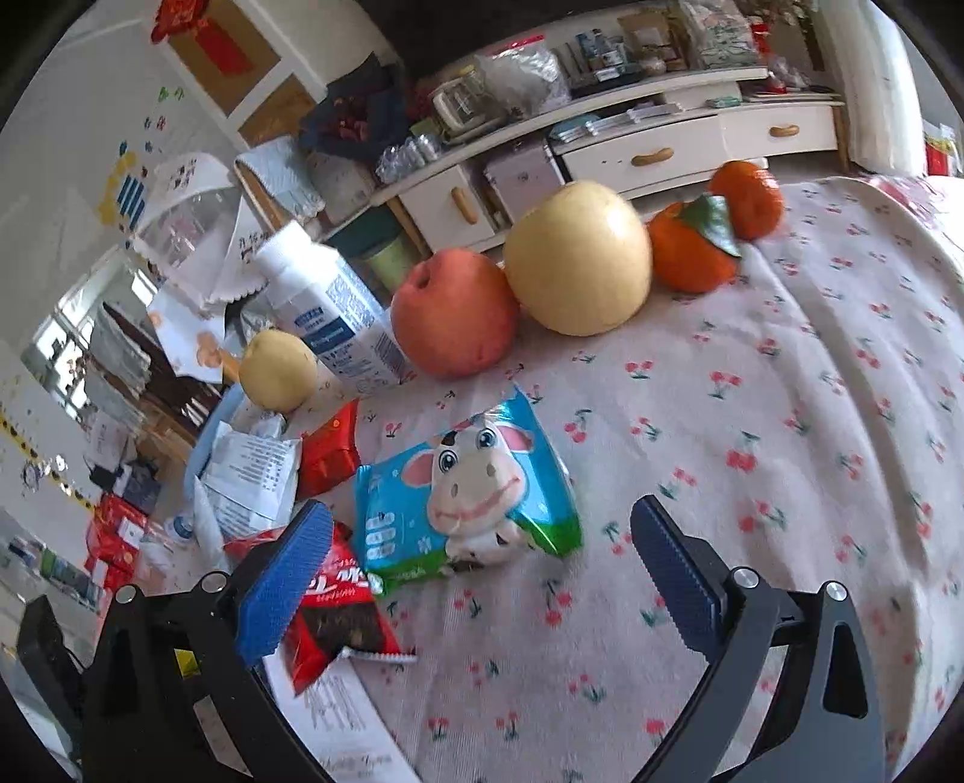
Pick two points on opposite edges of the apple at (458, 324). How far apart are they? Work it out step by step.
Physical size ≈ 7.2 cm
Edge pixels: (427, 259), (481, 371)
Size in pixels = √((481 - 427)² + (371 - 259)²) = 124 px
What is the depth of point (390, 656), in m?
0.122
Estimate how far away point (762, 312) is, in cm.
14.6
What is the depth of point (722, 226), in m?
0.149
